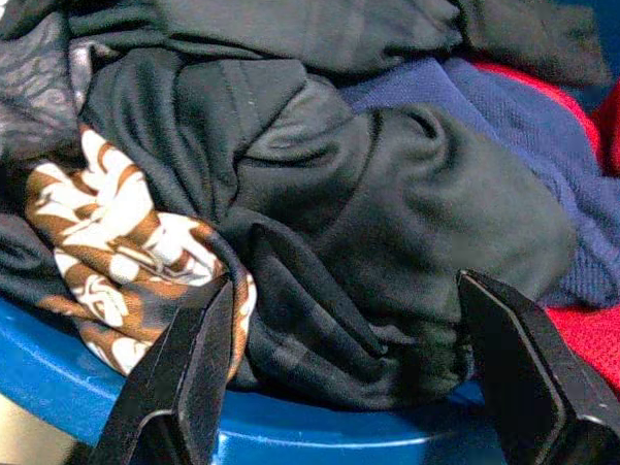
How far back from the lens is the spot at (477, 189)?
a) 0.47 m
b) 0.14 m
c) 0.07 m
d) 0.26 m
b
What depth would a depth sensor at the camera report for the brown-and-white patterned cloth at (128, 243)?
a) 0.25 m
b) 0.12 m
b
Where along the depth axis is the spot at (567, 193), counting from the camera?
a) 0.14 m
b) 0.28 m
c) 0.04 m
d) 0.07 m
a
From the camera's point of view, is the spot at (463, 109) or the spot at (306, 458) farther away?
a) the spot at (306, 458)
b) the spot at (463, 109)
b
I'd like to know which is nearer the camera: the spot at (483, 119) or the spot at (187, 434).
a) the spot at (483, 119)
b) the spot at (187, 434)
b
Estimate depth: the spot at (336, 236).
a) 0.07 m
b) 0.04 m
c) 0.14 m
c
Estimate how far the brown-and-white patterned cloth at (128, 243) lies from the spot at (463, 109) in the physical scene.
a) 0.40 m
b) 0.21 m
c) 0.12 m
c
